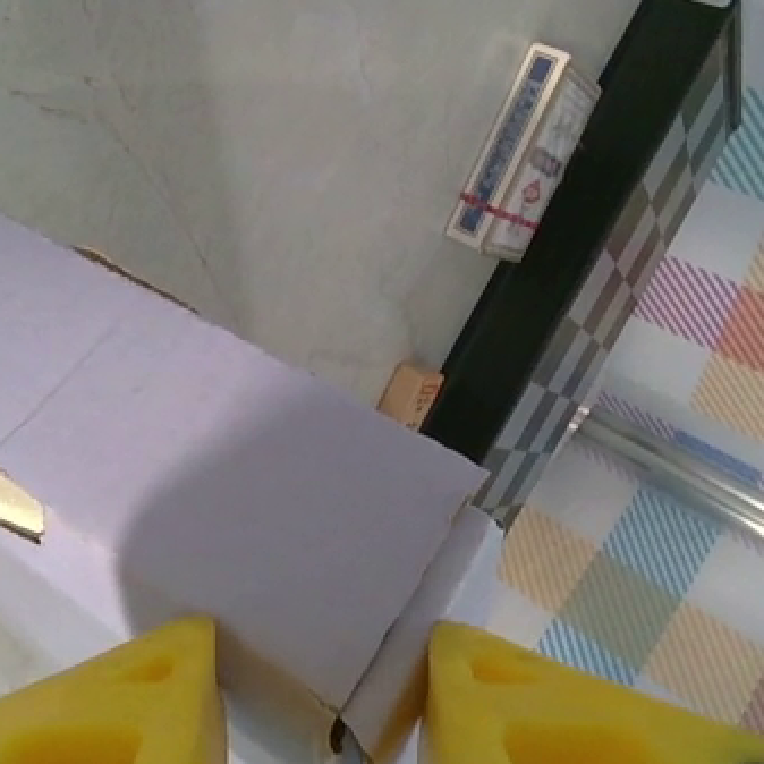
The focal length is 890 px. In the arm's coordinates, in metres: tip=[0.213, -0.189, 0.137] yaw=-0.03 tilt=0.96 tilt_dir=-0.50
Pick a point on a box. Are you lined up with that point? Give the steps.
Box: pixel (200, 477)
Where the gripper would land if lowered straight down: (318, 675)
Offset right in the picture ≈ 0.007 m (measured parallel to the ground, though from here the point appears left of the landing spot)
Offset up in the picture ≈ 0.009 m
Picture right, in the arm's axes = (cos(yaw), sin(yaw)) = (cos(-0.03), sin(-0.03)) = (1.000, -0.030)
Picture up, in the arm's axes = (-sin(yaw), cos(yaw)) = (0.030, 1.000)
Move = offset right · picture right + offset up · picture up = 0.007 · (1.000, -0.030) + 0.009 · (0.030, 1.000) = (0.007, 0.009) m
New position = tip + move = (0.213, -0.189) + (0.007, 0.009) = (0.220, -0.180) m
Length of the move = √(0.007² + 0.009²) = 0.011 m
Lined up (within 0.02 m)? 0.011 < 0.02, so yes
